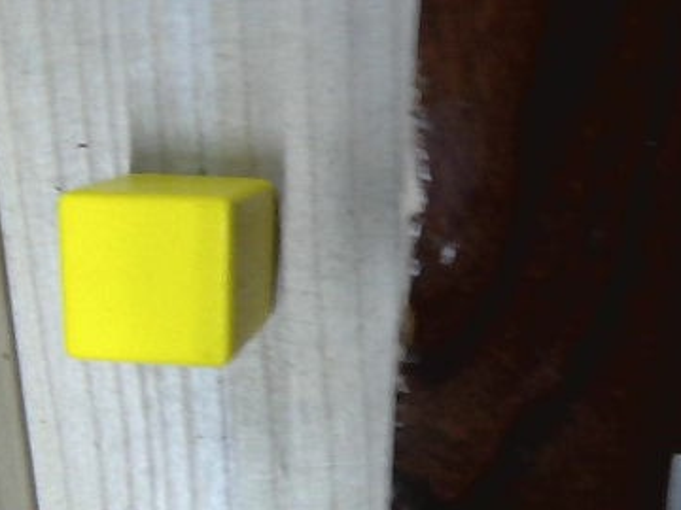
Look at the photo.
Query: I'd like to know the distance between pixel (632, 492) and pixel (638, 340). (in inches)
Result: 1.5
Query: I'd like to know the distance between pixel (672, 44) and pixel (594, 488). (in inches)
Result: 4.2
Query: I'd like to know the distance between pixel (125, 250) and pixel (120, 101). (in inches)
Result: 2.4
Query: Tell me the distance between the camera and pixel (672, 44). (in inches)
Result: 7.4
